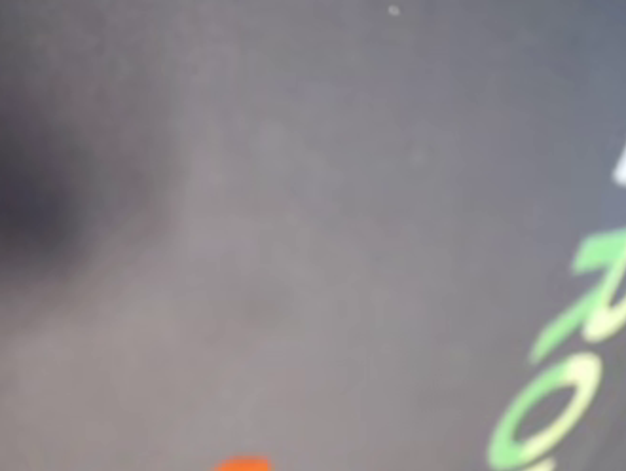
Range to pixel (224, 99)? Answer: about 13.0 cm
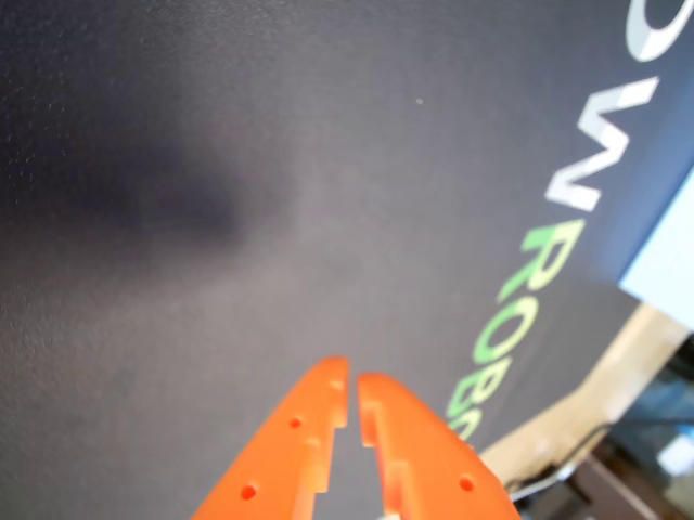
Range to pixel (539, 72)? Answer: about 16.1 cm
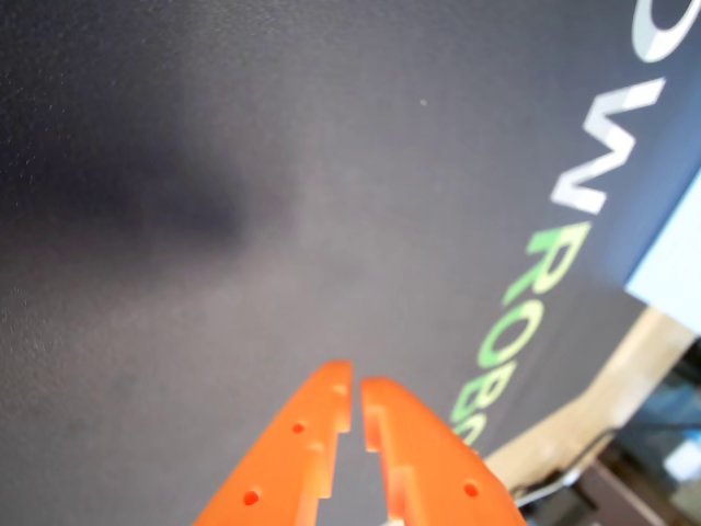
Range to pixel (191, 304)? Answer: about 13.0 cm
